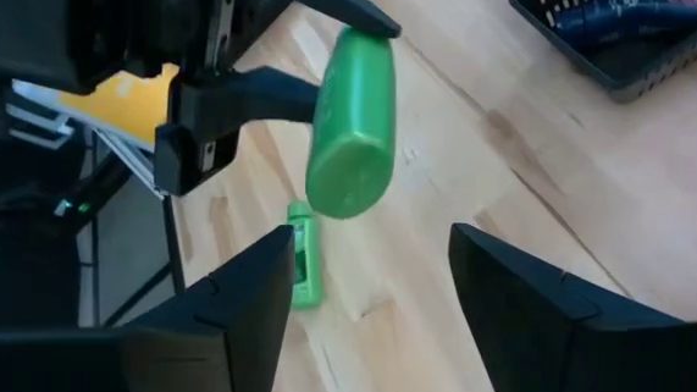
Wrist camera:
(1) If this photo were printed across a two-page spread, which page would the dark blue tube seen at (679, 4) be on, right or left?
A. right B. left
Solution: A
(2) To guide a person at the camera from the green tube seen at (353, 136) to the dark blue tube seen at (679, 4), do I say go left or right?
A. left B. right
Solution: B
